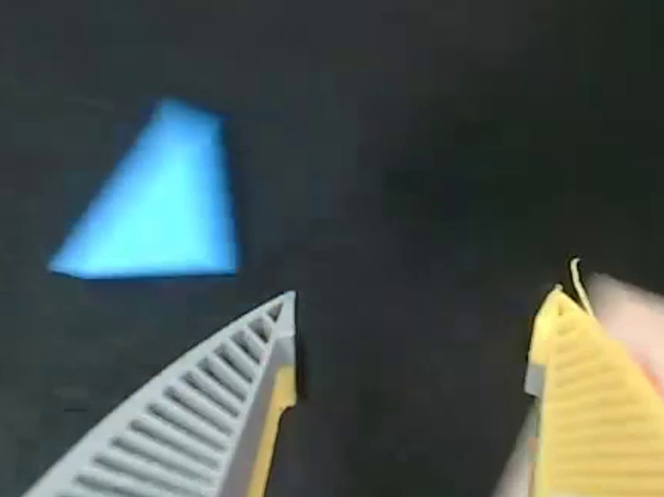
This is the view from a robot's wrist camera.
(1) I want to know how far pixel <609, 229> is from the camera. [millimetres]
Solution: Somewhere near 156mm.
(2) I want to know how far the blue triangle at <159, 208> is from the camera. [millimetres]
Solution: Somewhere near 152mm.
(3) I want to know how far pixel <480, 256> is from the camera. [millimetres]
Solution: Somewhere near 156mm.
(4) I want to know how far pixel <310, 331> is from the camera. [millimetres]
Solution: Somewhere near 160mm.
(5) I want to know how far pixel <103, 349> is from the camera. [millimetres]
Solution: Somewhere near 161mm.
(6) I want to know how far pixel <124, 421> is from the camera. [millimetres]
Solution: Somewhere near 94mm.
